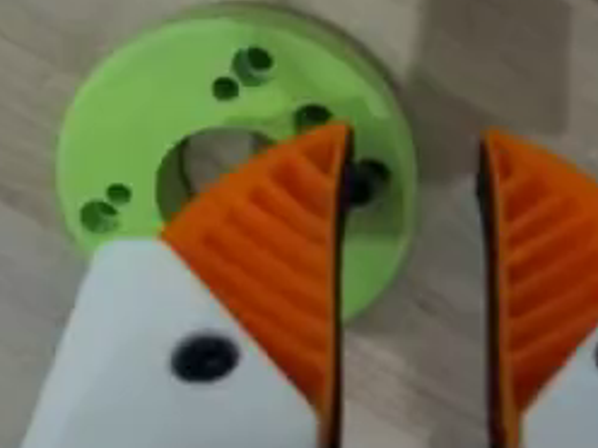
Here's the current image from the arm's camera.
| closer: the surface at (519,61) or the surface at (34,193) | The surface at (519,61). |
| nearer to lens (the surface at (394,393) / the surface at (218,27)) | The surface at (218,27). |
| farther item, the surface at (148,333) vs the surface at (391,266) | The surface at (391,266). |
